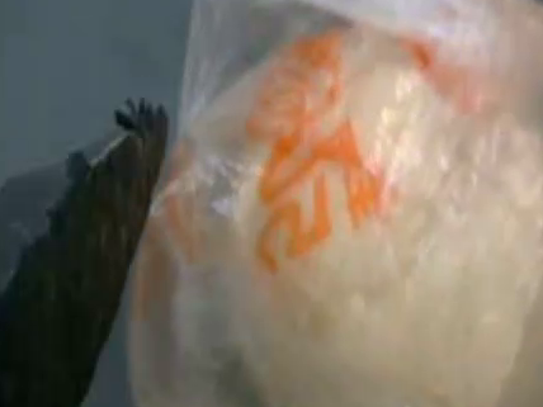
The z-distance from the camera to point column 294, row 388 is 99 mm.
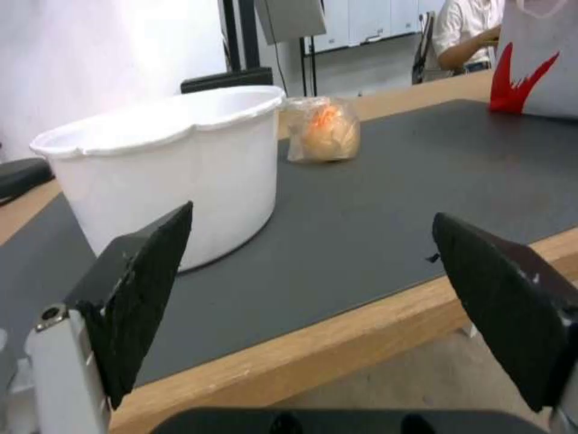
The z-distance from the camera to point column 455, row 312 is 206 mm.
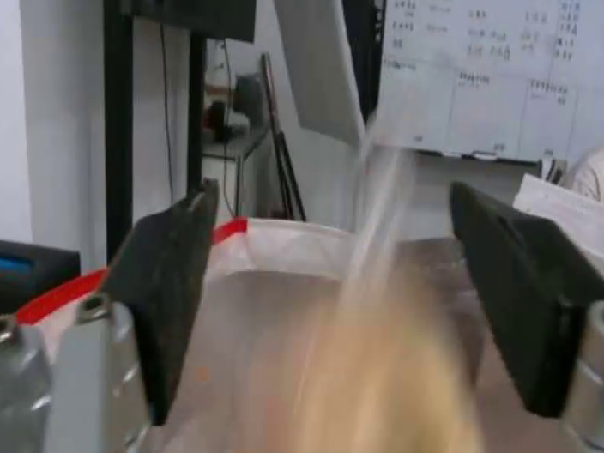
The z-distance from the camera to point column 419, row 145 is 2594 mm.
